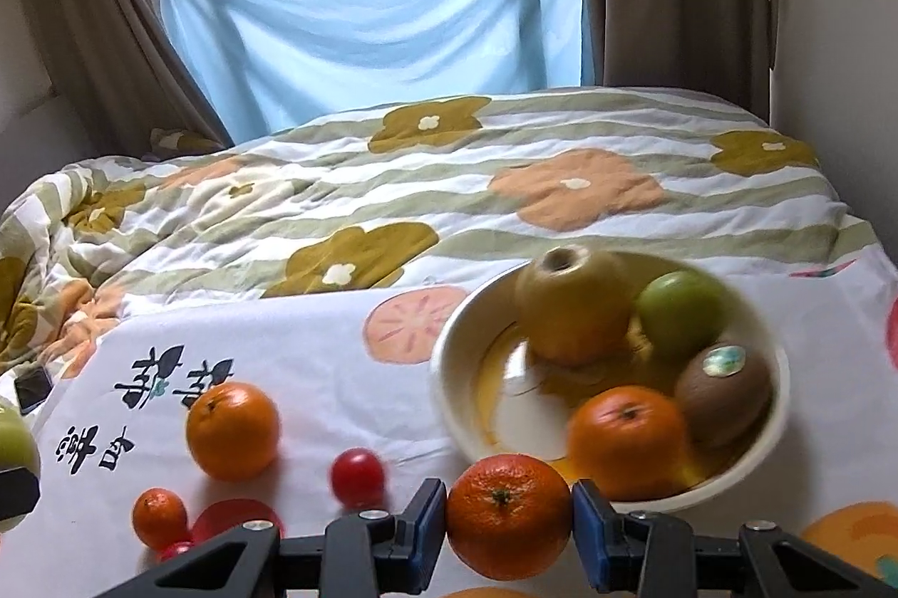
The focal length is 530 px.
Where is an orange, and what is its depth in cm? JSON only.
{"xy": [511, 505], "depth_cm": 12.7}
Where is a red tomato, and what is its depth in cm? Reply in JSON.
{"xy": [356, 473], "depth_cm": 26.3}
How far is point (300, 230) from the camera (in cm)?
89.8
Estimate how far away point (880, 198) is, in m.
0.838
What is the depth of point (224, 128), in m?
1.483
